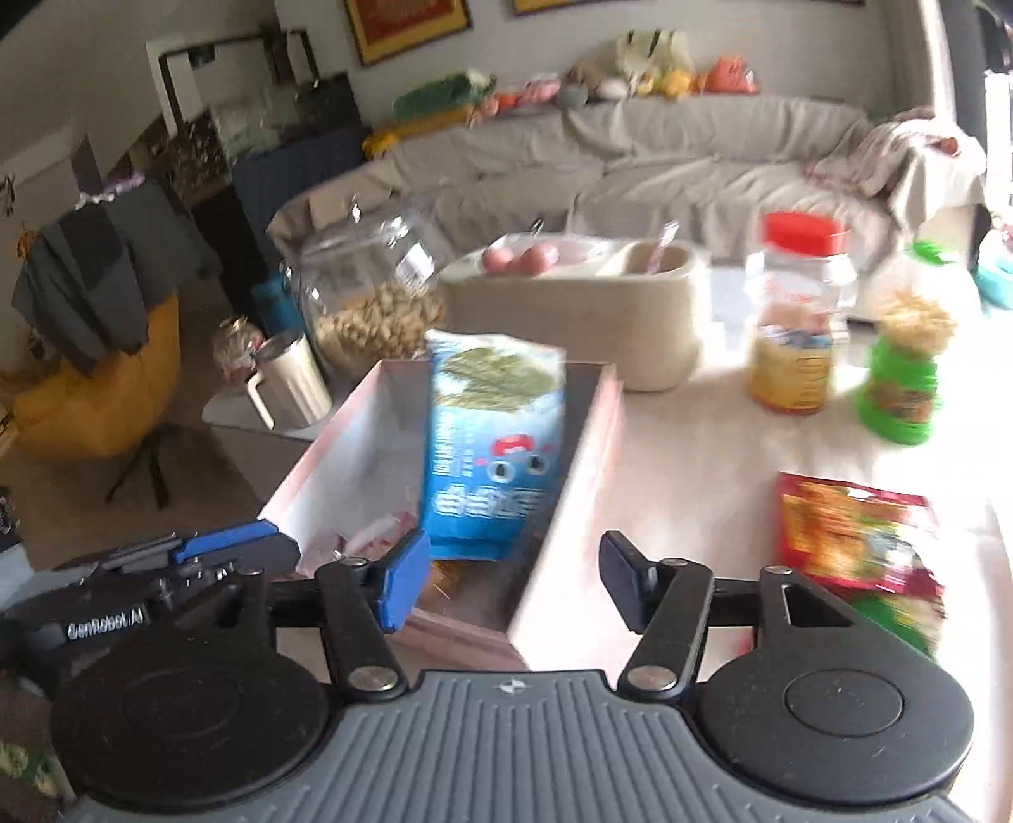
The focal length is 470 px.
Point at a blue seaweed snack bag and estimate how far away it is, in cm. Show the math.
Location: (497, 401)
Edges: (490, 559), (496, 335)
Apparent size = √((496 - 490)² + (559 - 335)²) = 224 px
Actual size ≈ 14.4 cm
Depth = focal length × actual size / apparent size = 470 × 14.4 / 224 = 30.2 cm
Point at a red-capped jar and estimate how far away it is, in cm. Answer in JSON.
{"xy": [803, 290], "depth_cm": 28.0}
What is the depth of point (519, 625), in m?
0.19
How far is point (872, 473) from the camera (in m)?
0.27
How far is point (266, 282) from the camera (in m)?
0.69
